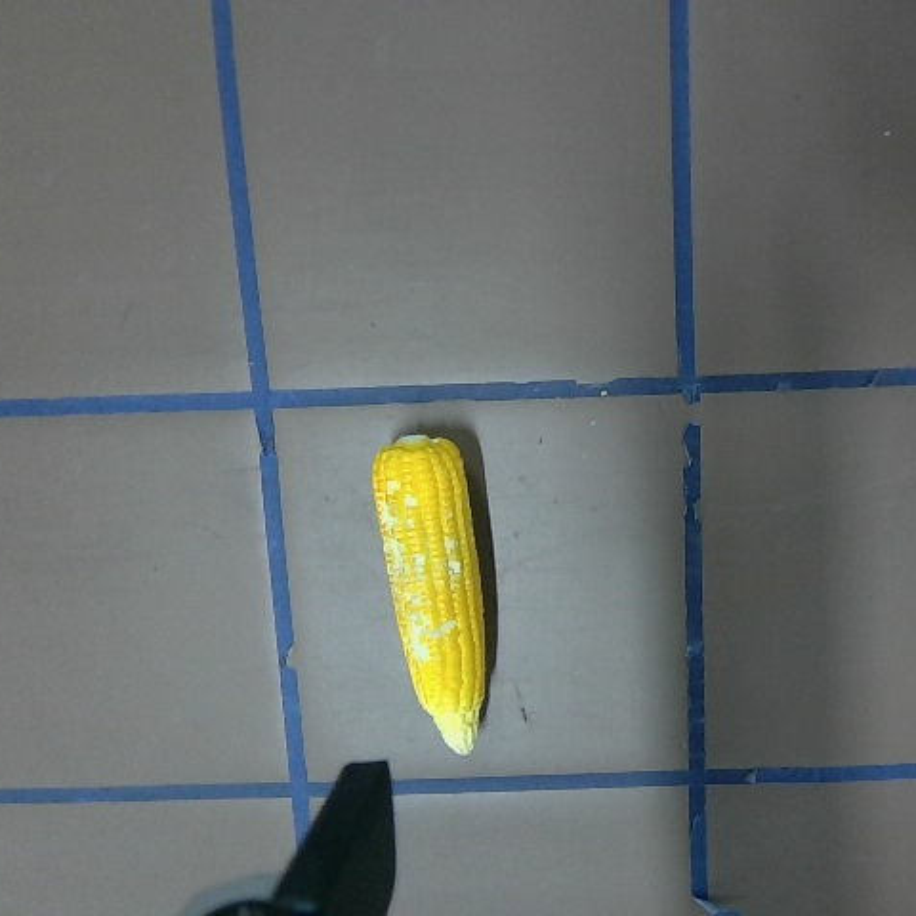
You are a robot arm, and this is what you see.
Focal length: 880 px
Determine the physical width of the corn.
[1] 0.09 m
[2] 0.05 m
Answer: [2] 0.05 m
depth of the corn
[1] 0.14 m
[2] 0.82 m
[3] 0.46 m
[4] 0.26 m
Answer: [3] 0.46 m
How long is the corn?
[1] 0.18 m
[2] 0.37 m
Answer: [1] 0.18 m
